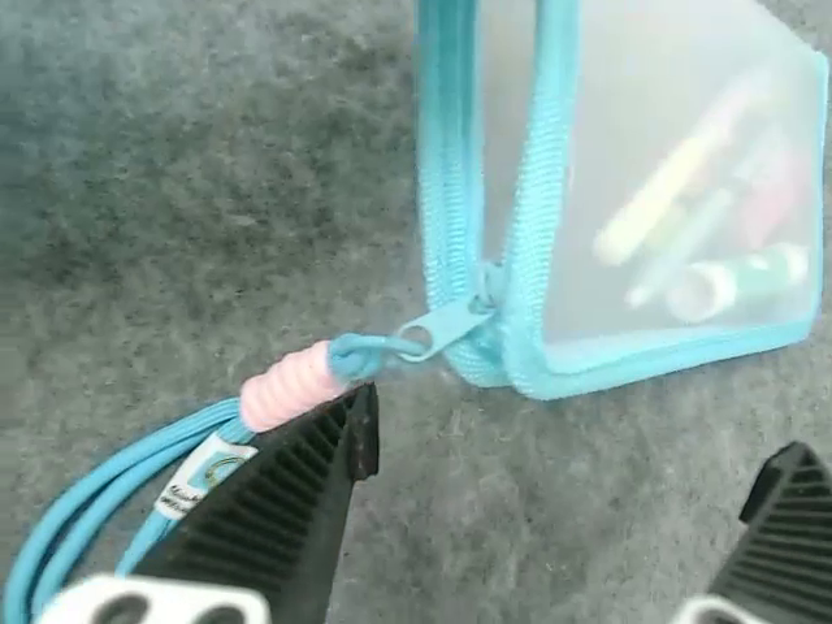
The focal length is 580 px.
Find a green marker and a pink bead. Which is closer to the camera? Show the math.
Green marker: pixel (711, 286), depth ≈ 23.3 cm
Pink bead: pixel (299, 382), depth ≈ 14.7 cm
Depths: 14.7 < 23.3
Closer to the camera: pink bead
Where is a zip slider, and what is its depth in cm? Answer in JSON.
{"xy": [451, 321], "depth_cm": 13.4}
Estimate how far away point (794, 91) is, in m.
0.263
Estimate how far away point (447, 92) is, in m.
0.136
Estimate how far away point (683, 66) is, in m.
0.231
